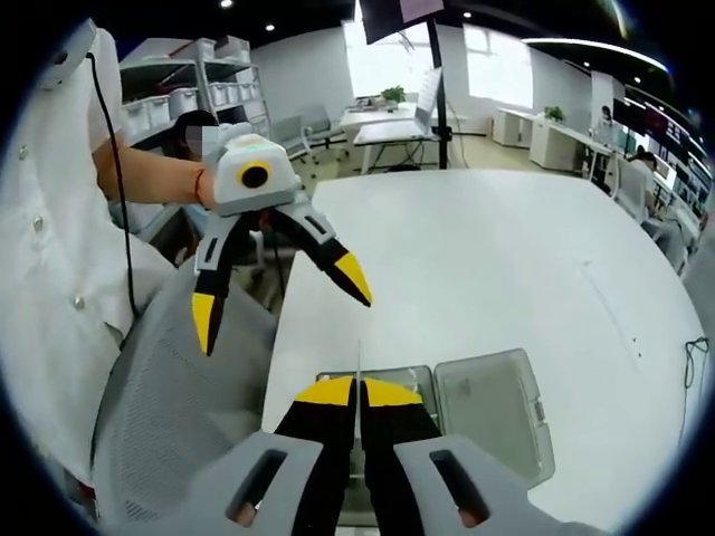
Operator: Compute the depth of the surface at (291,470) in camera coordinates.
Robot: 0.042 m.
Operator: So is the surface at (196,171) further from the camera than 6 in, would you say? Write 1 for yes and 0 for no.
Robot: 1
